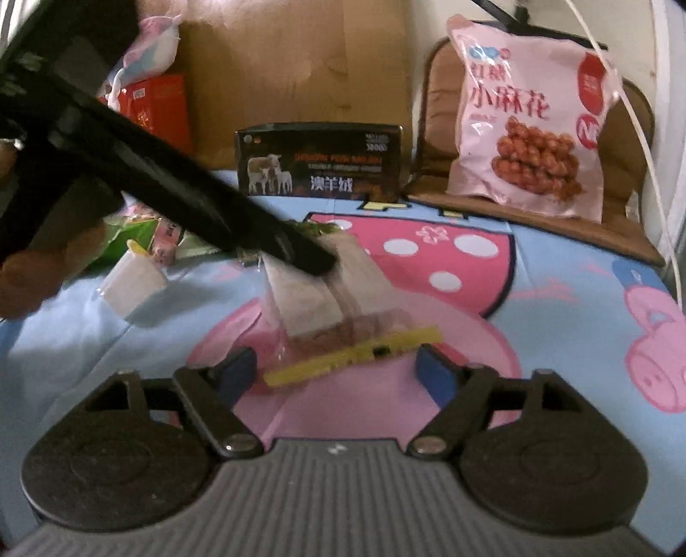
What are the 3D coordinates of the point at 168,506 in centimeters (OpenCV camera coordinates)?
(-2.6, 3.7, 3.6)

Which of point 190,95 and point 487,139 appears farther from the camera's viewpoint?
point 190,95

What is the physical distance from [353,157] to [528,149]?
0.198 metres

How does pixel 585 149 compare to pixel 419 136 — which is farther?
pixel 419 136

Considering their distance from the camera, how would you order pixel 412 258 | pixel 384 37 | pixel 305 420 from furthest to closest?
pixel 384 37 > pixel 412 258 > pixel 305 420

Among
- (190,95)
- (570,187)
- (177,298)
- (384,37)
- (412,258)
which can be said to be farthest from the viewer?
(190,95)

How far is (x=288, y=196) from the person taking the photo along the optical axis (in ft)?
1.225

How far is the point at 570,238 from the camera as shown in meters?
0.268

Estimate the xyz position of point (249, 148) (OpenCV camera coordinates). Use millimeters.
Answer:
(-102, -152, 353)

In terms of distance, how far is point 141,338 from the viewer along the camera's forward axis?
174mm

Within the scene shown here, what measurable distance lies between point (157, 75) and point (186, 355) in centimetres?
53.8

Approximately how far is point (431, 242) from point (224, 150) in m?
0.452

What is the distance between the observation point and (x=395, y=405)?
13.6 centimetres

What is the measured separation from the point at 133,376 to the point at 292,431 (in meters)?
0.075

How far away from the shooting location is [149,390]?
0.241ft

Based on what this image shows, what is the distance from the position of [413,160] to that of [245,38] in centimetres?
34.9

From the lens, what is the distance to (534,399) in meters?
0.067

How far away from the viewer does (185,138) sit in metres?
0.528

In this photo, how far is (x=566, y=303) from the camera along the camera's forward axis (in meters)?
0.186

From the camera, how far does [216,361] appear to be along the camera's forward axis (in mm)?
160

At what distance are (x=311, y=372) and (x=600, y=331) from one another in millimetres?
194

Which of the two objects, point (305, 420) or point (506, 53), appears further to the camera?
point (506, 53)

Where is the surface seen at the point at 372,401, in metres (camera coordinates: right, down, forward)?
(0.018, 0.058, 0.139)
